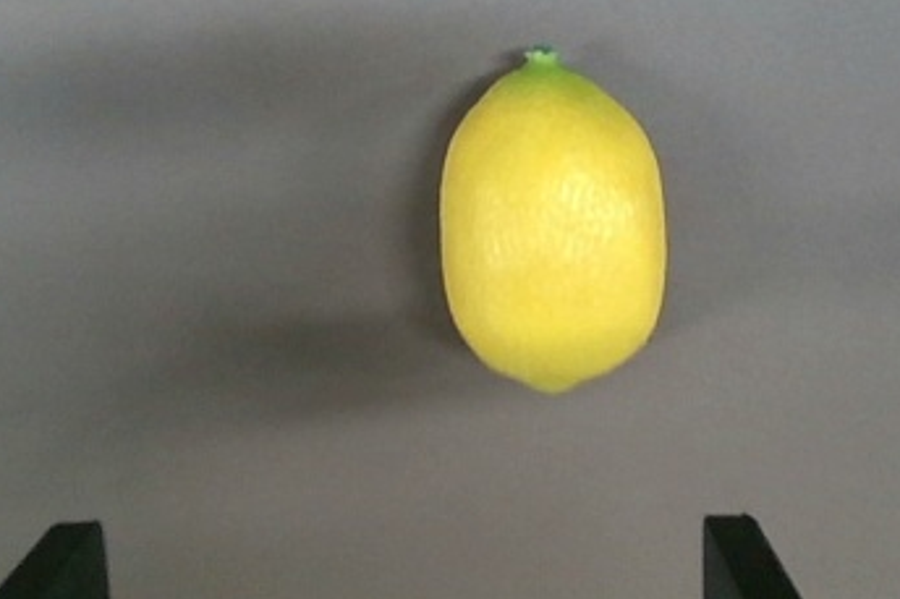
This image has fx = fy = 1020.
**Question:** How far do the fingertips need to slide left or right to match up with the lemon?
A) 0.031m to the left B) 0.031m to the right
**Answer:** B

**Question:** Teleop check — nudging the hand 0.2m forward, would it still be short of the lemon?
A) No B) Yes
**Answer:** A

